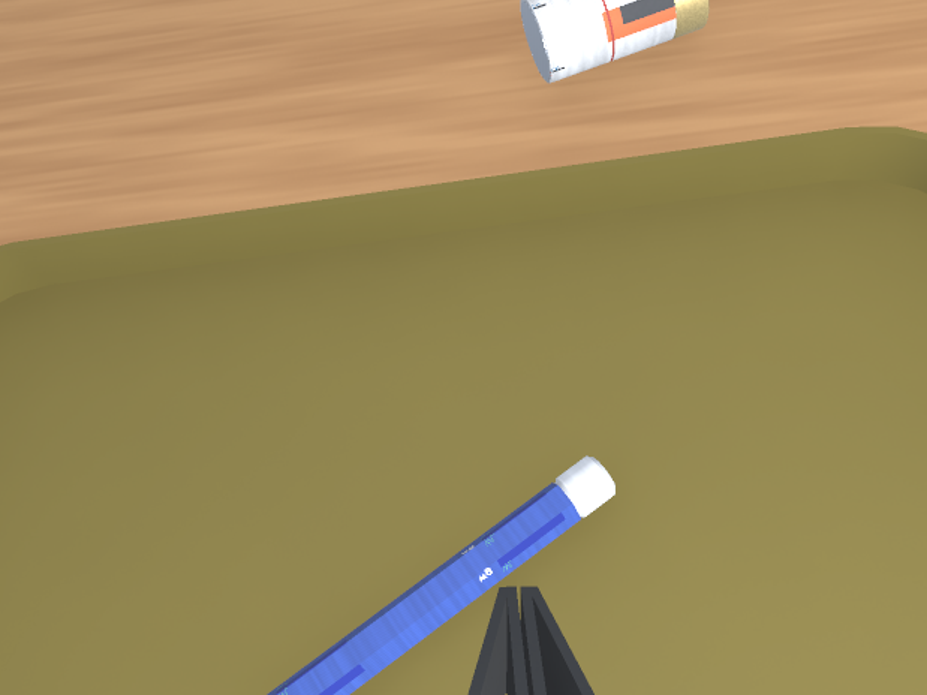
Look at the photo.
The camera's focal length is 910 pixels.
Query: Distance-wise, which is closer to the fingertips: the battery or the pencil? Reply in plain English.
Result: It's the pencil that's closer.
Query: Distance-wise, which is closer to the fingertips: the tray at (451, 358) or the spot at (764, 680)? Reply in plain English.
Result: It's the spot at (764, 680) that's closer.
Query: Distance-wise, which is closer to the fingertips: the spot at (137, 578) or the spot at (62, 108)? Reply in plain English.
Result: It's the spot at (137, 578) that's closer.
